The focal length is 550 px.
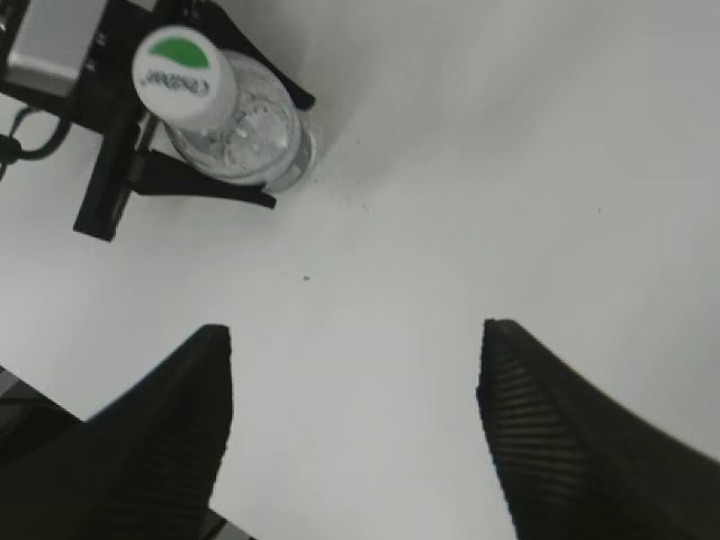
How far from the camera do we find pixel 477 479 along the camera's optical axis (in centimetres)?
37.4

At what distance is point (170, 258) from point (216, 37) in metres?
0.155

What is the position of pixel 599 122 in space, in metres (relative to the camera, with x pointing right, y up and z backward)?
(0.154, 0.083, -0.361)

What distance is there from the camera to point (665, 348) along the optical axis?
1.206 ft

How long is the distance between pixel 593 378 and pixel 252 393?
0.228 metres

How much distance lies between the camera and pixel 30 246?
0.373 m

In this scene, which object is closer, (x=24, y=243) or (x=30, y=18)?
(x=30, y=18)

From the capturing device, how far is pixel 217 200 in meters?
0.369

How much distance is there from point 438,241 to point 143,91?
22.1 cm

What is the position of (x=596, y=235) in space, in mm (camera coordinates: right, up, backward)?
(154, 9, -365)

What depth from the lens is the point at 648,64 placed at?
359mm

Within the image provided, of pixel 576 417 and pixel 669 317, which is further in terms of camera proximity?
pixel 669 317

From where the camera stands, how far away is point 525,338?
0.355 feet

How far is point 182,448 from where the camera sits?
0.300ft

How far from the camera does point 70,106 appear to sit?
10.08 inches

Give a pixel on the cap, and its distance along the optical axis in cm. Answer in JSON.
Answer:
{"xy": [182, 74], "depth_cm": 19.2}

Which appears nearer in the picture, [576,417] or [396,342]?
[576,417]

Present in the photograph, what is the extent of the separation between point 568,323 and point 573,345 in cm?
1.5
